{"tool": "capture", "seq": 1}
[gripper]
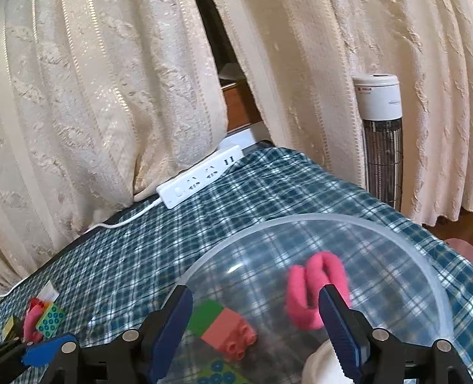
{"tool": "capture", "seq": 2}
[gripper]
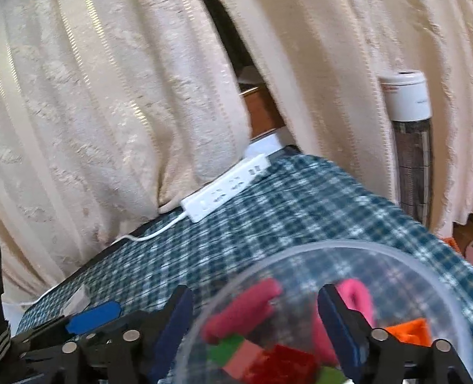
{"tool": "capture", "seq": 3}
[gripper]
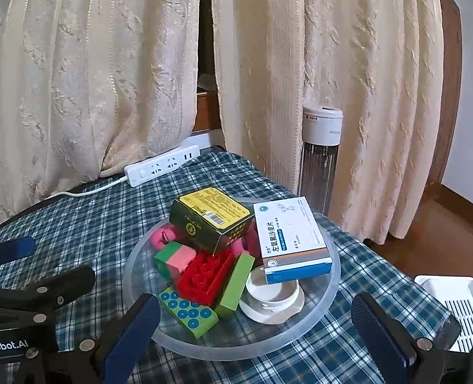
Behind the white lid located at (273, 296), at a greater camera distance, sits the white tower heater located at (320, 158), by 44 centimetres.
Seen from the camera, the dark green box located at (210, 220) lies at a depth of 22 centimetres.
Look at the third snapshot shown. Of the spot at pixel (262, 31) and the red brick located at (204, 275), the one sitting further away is the spot at pixel (262, 31).
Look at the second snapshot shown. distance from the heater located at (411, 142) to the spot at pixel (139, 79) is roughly 59 centimetres
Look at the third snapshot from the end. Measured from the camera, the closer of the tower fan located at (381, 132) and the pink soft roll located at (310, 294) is the pink soft roll.
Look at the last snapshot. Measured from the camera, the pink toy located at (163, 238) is 26 centimetres away.
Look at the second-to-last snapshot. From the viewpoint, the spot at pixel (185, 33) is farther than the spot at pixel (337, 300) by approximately 22 centimetres.
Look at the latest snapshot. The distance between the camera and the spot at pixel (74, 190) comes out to 50 centimetres.
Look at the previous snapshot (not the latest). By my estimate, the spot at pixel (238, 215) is 38 centimetres from the camera.
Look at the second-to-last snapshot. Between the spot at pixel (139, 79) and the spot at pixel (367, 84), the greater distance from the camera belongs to the spot at pixel (139, 79).
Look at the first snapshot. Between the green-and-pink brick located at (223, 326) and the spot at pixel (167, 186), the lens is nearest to the green-and-pink brick located at (223, 326).
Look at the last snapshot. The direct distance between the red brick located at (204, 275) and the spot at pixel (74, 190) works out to 50 centimetres.
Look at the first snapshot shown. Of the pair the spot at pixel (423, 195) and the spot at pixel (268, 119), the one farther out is the spot at pixel (423, 195).
